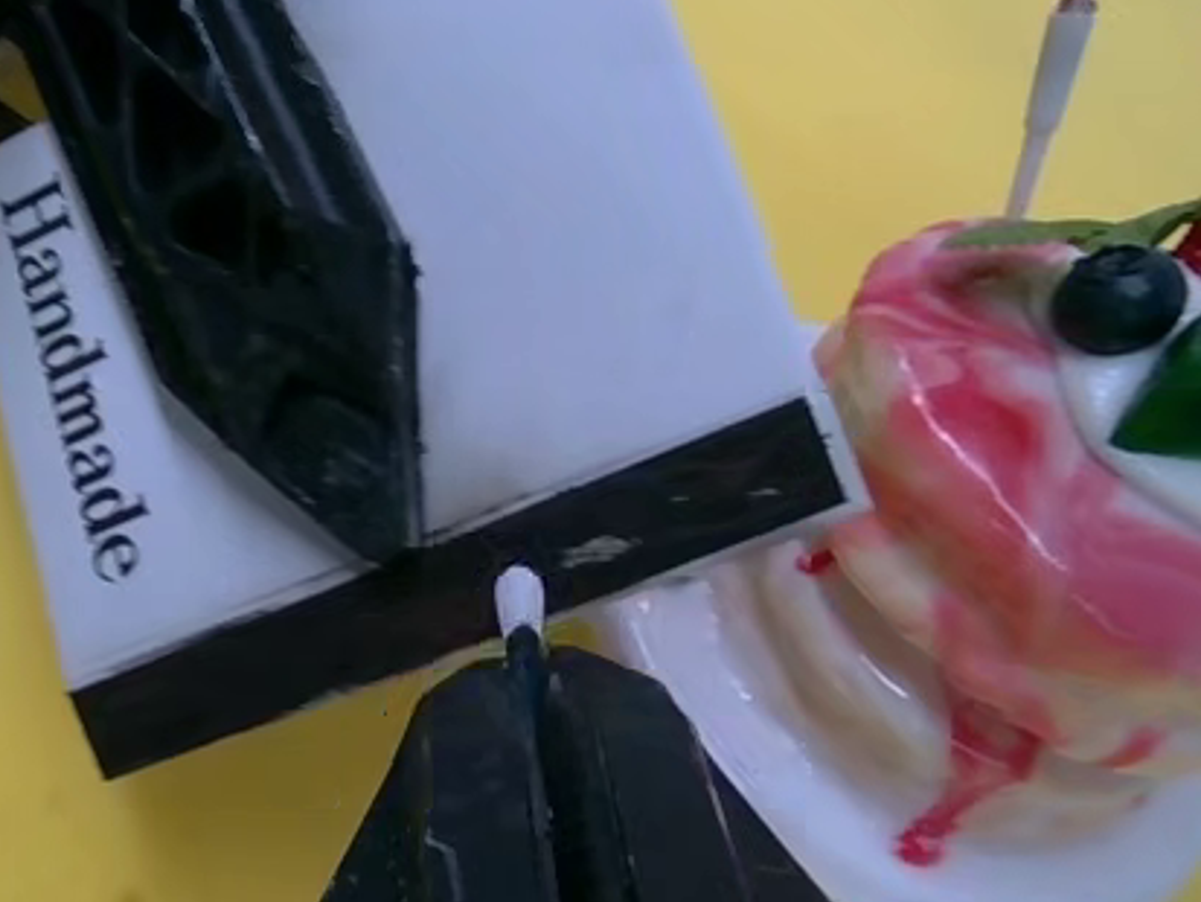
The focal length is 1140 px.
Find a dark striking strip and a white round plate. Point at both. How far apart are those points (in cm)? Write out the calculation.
Dark striking strip: at (754, 475), depth ~ 10.9 cm
White round plate: at (998, 897), depth ~ 17.2 cm
Gap in the image plane ~ 8.1 cm
Depth gap = 17.2 - 10.9 = 6.3 cm
Total distance = sqrt(gap in the image plane**2 + depth gap**2) = sqrt(8.1**2 + 6.3**2) = 10.3 cm
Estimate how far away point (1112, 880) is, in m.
0.179
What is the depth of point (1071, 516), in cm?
13.8
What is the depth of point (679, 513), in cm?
11.0
